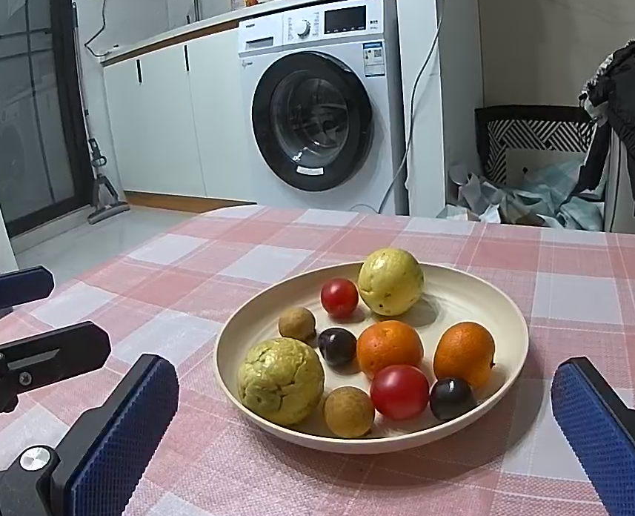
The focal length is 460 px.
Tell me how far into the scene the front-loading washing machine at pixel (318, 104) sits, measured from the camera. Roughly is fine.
1601 millimetres.
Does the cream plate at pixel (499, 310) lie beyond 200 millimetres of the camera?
Yes.
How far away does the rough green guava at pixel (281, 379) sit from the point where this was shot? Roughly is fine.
218 millimetres.
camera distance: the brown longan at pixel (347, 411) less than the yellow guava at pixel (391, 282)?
Yes.
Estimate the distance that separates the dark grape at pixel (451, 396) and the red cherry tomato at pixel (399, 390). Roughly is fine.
27 millimetres.
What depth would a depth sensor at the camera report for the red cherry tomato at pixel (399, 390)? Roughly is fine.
222 millimetres.
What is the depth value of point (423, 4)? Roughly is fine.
1151 millimetres.
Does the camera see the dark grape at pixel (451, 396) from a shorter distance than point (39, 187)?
Yes.
